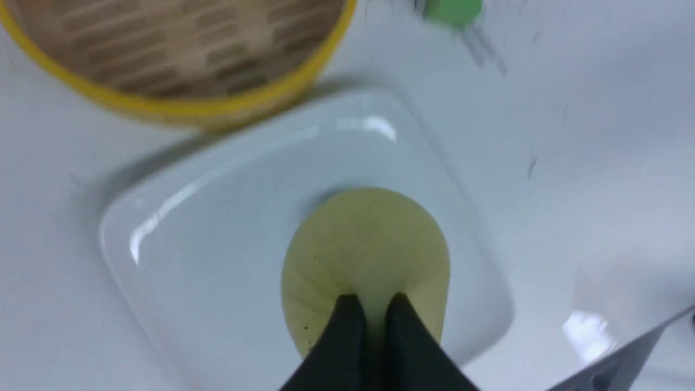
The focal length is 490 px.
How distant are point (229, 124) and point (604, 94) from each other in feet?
1.037

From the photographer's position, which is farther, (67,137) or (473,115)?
(473,115)

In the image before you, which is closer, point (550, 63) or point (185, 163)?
point (185, 163)

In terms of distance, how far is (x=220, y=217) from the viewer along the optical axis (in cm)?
34.0

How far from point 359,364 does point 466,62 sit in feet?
1.170

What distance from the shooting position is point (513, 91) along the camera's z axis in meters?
0.407

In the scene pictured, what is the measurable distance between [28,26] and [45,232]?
0.424ft

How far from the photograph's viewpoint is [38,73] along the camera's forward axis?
330 mm

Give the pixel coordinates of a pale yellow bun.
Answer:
(367,233)

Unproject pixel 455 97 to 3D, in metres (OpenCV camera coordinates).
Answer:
(0.085, -0.084, 0.395)

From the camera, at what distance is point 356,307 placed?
4.18 inches

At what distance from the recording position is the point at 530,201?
0.400 metres

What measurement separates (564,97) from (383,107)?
169 mm

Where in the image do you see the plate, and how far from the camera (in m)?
(218, 217), 0.340 m

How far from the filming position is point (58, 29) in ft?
0.994

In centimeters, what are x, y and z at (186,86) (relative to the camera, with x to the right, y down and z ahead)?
(-10.6, -7.4, 31.8)

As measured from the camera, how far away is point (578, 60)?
423 mm

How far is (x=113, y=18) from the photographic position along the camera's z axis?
0.312 meters
